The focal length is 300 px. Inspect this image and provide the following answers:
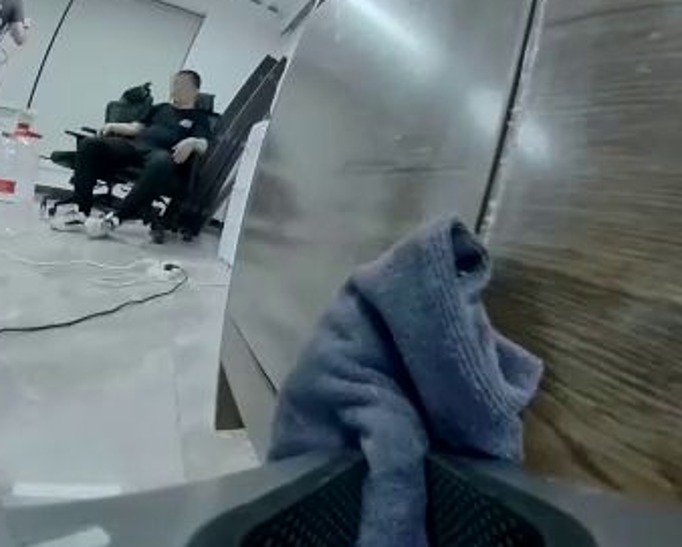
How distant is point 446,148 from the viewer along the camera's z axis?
11.9cm

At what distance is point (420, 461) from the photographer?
88 millimetres

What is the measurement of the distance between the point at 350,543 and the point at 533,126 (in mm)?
159

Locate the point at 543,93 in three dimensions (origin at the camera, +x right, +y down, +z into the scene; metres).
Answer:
(0.066, -0.064, 0.082)

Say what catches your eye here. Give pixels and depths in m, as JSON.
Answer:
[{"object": "cloth", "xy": [414, 378], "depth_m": 0.096}]

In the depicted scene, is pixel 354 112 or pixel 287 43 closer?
pixel 354 112

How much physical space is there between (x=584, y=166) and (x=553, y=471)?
3.55 inches

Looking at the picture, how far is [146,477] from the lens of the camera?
32.0 cm

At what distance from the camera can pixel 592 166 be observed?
0.214 ft

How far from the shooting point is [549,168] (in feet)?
0.25

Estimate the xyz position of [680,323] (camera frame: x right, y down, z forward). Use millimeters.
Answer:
(73, 9, 40)

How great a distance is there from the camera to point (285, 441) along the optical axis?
0.389 feet

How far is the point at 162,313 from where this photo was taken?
83.2cm

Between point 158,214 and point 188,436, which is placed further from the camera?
point 158,214

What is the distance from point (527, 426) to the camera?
83 mm

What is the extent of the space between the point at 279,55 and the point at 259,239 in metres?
3.89

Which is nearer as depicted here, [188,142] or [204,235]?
[188,142]

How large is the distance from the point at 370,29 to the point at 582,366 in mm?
268
